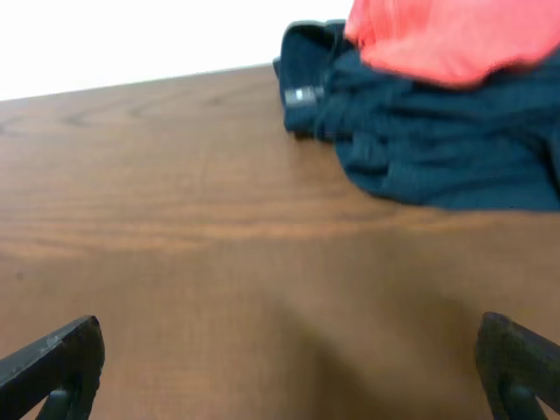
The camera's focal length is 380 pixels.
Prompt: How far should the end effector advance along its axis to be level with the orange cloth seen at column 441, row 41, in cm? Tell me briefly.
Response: Approx. 22.6 cm.

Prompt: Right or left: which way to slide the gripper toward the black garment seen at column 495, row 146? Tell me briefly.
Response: Right, as far as I can tell.

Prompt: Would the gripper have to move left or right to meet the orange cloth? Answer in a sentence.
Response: It's right for the orange cloth.

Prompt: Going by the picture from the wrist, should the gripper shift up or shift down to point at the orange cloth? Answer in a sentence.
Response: Nudge it up.

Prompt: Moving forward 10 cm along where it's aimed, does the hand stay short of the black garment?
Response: Yes.

